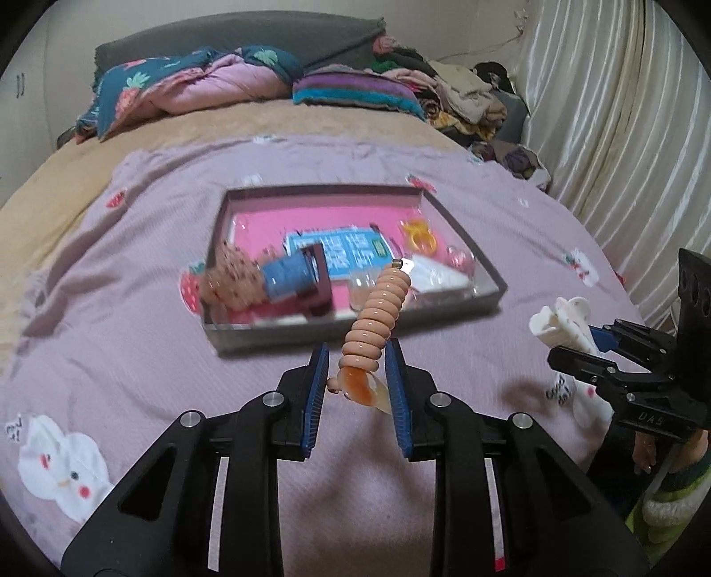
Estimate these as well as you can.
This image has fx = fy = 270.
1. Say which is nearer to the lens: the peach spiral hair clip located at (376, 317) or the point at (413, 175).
the peach spiral hair clip located at (376, 317)
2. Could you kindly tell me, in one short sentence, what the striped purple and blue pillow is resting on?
The striped pillow is resting on the bed.
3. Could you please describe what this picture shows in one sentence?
A black gripper with blue-lined fingers holds a peach spiral object above a bed, where a tray of small items sits on a lilac bedspread, while another gripper on the right holds something white.
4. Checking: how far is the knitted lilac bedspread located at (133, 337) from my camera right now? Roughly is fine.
20 cm
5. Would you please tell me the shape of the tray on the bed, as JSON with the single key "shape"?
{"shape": "rectangular"}
